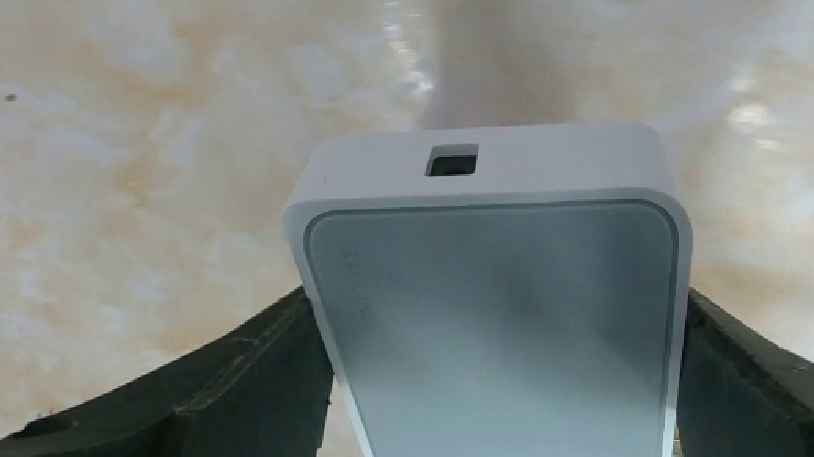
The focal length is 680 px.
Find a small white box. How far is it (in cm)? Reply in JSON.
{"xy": [489, 241], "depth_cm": 10.9}
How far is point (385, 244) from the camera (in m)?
0.111
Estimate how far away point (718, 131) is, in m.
0.168
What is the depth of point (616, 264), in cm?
11.0
